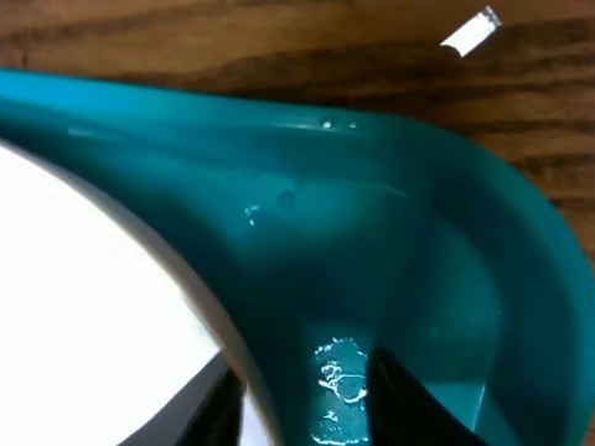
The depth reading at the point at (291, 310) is 3.9 in.
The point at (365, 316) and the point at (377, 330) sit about 0.2 in from each other.
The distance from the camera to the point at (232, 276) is 3.9 in.
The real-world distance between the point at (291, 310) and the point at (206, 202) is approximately 1.3 in.
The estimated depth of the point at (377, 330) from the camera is 3.7 in.
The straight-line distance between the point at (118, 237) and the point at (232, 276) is 1.1 in.
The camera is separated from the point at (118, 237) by 3.8 in.
